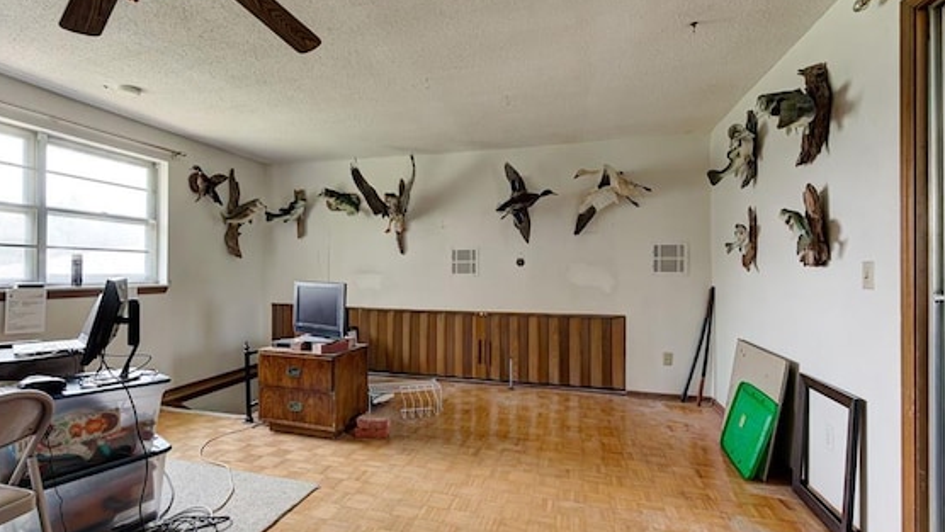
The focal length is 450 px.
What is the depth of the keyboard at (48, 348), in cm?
226.6
